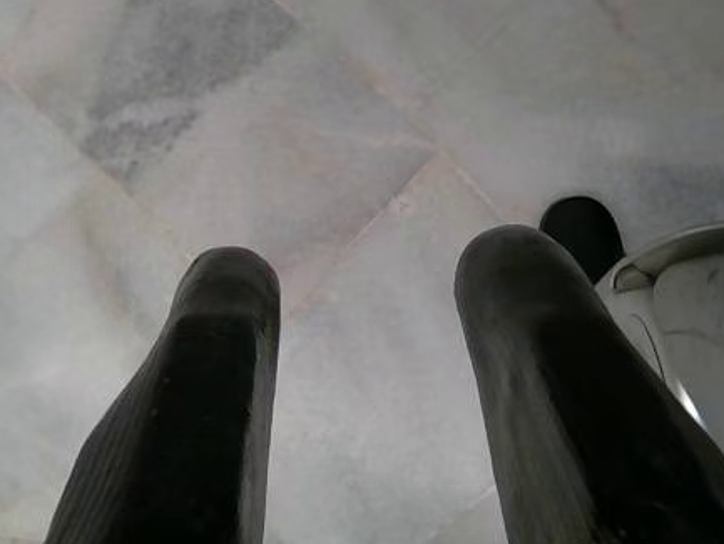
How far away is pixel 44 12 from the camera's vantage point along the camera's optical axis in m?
0.668

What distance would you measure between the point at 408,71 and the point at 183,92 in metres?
0.220

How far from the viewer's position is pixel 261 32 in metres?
0.630

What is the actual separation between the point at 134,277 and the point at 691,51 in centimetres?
55.1

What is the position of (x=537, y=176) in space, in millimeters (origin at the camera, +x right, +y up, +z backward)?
(153, 84, -604)

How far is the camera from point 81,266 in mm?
694

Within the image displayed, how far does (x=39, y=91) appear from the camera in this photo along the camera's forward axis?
2.228 feet

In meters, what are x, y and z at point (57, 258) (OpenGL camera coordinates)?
(-0.319, 0.014, -0.698)

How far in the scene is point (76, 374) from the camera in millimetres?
709

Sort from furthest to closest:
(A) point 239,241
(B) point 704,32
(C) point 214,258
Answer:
1. (A) point 239,241
2. (B) point 704,32
3. (C) point 214,258

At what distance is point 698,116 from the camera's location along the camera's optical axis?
579 millimetres

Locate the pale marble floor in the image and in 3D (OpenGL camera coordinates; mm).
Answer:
(119, 44), at (-241, 226, -657)

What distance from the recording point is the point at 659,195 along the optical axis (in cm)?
59.1

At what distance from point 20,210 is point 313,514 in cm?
43.6

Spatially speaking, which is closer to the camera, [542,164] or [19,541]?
[542,164]

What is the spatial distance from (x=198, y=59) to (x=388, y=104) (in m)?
0.192

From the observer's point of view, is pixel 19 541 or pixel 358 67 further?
pixel 19 541

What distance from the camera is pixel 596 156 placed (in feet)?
1.952
